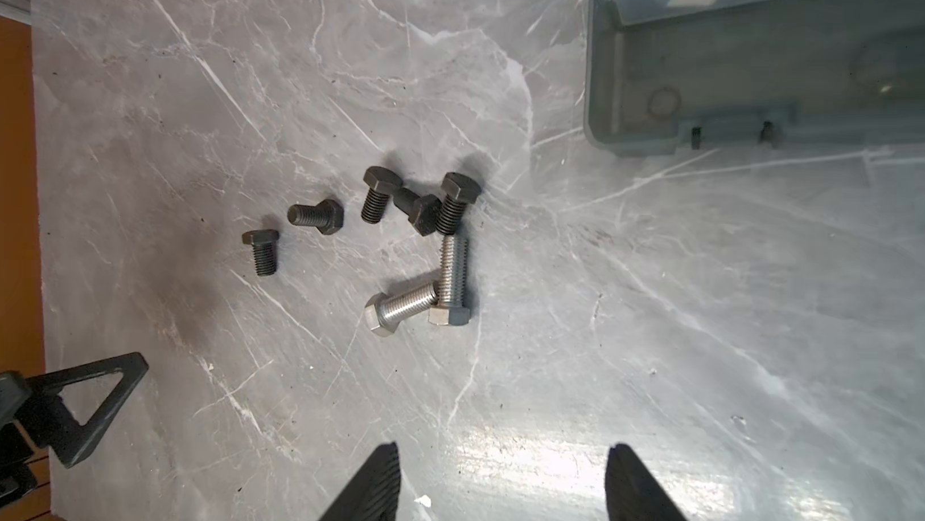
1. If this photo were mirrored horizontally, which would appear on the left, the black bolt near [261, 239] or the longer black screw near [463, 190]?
The longer black screw
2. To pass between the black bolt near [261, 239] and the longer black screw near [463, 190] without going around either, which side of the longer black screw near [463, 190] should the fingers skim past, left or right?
Left
